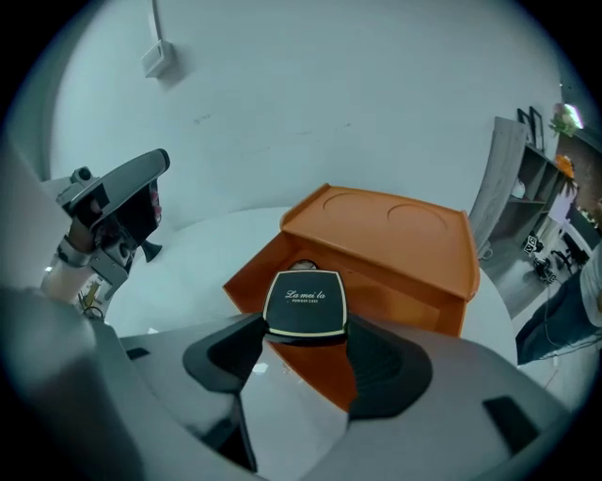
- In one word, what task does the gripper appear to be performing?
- Packing
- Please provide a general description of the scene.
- A gripper with dark fingertips holds a small dark item with light lettering over a white, rounded table. An orange container with its lid open rests on the table, and another robotic device is visible at the left. A plain pale wall stands behind the table, while shelving and part of a person appear at the right.
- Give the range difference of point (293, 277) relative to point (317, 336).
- 32 mm
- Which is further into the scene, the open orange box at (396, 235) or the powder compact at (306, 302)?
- the open orange box
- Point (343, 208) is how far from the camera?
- 206 mm
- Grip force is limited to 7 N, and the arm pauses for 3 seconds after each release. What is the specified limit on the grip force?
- 7 N
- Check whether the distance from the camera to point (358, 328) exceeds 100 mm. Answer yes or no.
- no
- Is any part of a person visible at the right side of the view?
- Yes, part of a person is visible there.
